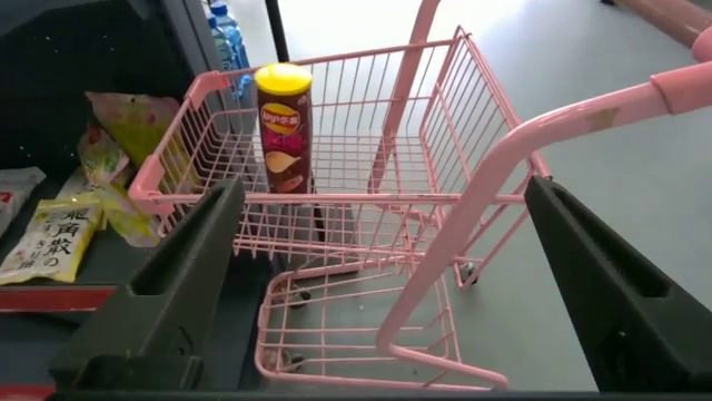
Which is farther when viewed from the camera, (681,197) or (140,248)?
(681,197)

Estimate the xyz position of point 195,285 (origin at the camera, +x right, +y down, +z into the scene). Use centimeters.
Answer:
(-3.9, 2.1, 8.9)

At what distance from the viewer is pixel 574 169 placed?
4.601 ft

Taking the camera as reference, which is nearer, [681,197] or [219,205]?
[219,205]

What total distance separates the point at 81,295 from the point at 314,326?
56.8 centimetres

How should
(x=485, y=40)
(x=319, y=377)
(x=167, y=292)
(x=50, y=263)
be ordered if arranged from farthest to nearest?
(x=485, y=40), (x=319, y=377), (x=50, y=263), (x=167, y=292)

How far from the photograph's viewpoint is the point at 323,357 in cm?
92.6

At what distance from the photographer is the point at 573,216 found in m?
0.103

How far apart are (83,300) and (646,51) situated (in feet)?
8.532

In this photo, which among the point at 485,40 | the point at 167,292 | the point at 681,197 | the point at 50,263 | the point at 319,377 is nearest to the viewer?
the point at 167,292

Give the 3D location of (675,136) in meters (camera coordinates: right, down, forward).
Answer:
(1.309, -0.260, 1.473)

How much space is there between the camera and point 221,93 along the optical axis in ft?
2.100

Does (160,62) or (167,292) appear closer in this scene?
(167,292)

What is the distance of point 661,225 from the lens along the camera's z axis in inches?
48.13

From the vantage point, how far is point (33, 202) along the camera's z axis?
0.694m

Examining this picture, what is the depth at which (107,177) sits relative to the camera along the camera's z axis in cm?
49.7

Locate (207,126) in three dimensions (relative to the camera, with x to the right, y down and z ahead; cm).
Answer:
(-24.8, -12.5, 61.7)

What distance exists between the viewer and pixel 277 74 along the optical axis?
432 mm

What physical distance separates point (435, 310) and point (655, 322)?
0.982 m

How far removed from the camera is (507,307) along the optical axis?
1011 millimetres

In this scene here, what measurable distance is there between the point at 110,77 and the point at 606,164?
1604mm

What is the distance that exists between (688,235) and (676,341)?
1531 mm

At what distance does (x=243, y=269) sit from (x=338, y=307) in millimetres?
286
